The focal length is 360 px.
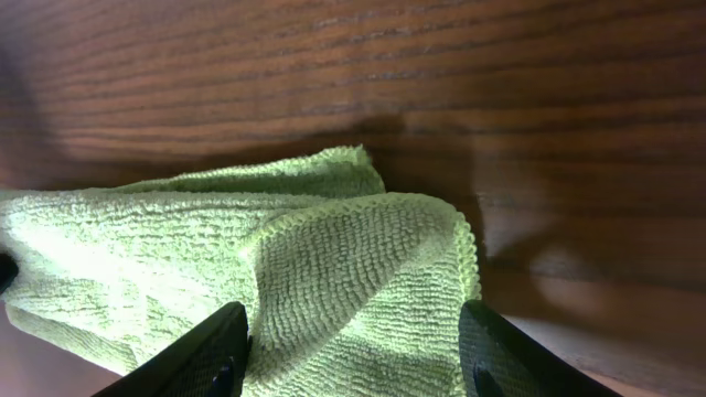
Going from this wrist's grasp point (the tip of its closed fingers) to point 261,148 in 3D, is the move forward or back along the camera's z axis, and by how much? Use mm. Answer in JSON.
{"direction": "forward", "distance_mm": 31}

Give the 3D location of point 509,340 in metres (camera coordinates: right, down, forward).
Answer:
(0.032, 0.028, 0.070)

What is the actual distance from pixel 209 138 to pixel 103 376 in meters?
0.216

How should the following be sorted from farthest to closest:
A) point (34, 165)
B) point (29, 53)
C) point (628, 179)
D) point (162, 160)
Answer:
point (34, 165) > point (29, 53) > point (162, 160) > point (628, 179)

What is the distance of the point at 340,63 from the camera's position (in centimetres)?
10.3

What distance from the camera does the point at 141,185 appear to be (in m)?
0.156

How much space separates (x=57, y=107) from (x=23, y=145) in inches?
2.29

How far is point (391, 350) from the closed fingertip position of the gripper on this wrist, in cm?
2.4

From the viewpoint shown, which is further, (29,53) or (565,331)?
(29,53)

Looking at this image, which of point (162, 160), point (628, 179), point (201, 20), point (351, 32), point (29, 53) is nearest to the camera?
point (628, 179)

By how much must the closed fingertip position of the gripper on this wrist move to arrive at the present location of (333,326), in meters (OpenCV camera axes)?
(-0.004, 0.000, 0.000)

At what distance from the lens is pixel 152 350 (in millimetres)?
167

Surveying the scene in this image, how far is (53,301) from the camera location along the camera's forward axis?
0.194 meters

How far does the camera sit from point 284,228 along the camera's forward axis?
0.093 m

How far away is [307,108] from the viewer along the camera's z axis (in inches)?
4.43

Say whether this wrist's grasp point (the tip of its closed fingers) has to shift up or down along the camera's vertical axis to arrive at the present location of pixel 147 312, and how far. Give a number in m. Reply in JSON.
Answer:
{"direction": "down", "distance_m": 0.019}

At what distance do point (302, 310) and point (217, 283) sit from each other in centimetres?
5.1

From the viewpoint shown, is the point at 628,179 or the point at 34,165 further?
the point at 34,165

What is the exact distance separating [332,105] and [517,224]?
0.202ft

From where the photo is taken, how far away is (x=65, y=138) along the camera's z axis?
19.3 centimetres

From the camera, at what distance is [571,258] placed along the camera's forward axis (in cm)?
8.6

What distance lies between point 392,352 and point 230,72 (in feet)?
0.353

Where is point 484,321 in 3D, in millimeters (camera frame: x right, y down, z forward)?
(30, 28, 80)

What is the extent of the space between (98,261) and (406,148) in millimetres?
152

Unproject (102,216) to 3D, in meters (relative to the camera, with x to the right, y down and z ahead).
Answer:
(-0.102, 0.008, 0.145)

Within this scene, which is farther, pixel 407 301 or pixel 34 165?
pixel 34 165

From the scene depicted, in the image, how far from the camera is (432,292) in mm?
100
